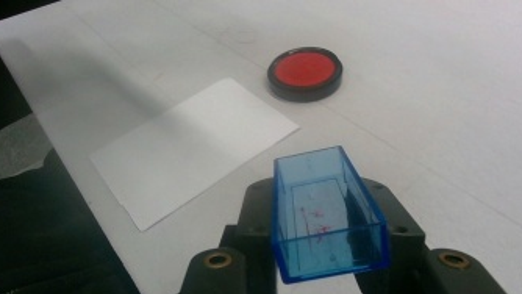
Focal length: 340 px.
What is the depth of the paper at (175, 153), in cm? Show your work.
True size ~ 14.6 cm
Endpoints: (114, 195), (258, 98)
Apparent size = sqrt((258 - 114)**2 + (195 - 98)**2) = 174 px
Depth = focal length * true size / apparent size = 340 * 14.6 / 174 = 28.5 cm
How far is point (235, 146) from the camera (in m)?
0.276
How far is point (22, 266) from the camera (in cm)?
21.5
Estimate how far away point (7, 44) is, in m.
0.417
